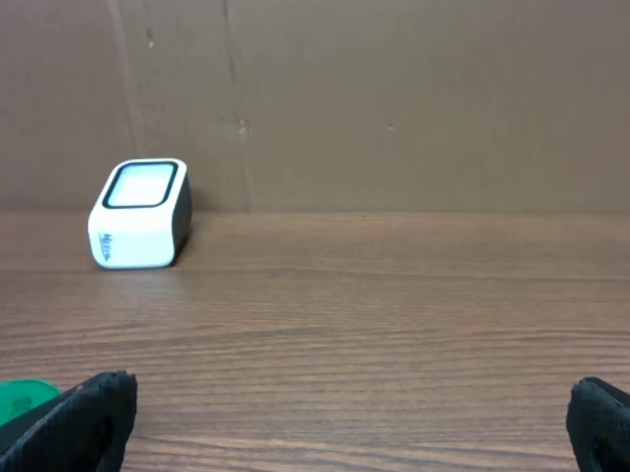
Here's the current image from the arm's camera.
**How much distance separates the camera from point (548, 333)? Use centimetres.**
Roughly 38 centimetres

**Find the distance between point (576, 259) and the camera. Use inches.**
Roughly 19 inches

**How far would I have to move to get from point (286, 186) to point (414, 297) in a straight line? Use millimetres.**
Roughly 267 millimetres

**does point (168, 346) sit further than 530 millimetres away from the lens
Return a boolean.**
False

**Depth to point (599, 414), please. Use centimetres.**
Roughly 8 centimetres

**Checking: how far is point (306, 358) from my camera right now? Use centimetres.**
Roughly 37 centimetres

